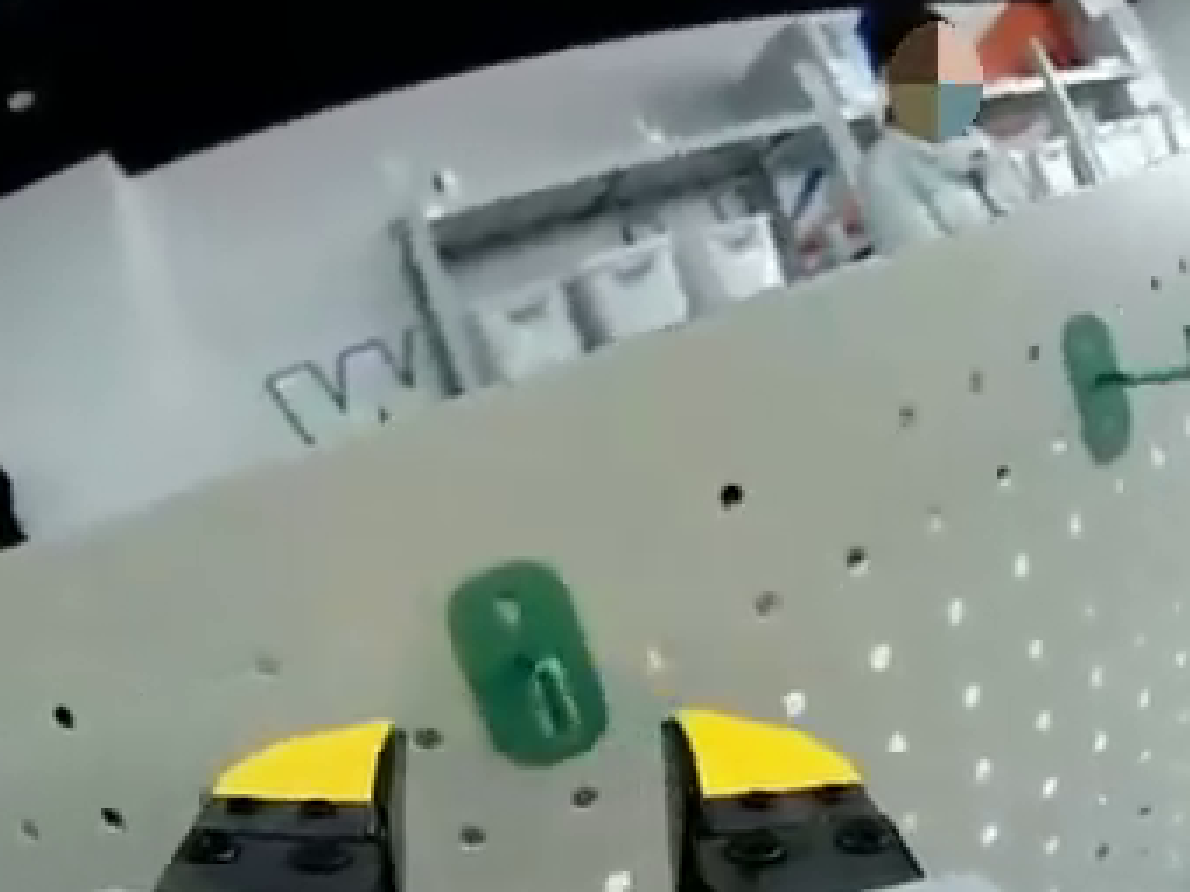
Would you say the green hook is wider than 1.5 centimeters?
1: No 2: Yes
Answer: 2
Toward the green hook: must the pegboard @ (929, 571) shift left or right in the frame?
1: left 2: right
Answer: 1
